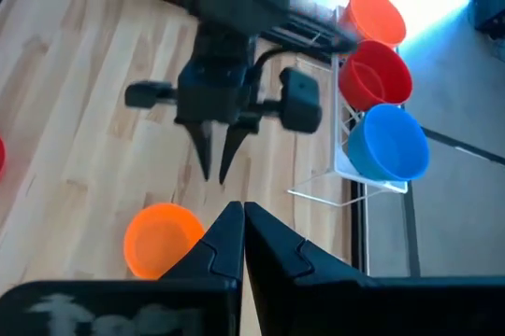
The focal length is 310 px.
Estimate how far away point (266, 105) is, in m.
0.29
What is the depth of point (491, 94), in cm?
258.0
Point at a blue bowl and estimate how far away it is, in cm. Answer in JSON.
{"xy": [387, 144], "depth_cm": 48.9}
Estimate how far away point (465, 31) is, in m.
2.79
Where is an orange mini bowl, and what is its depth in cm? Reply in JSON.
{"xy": [165, 230], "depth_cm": 48.6}
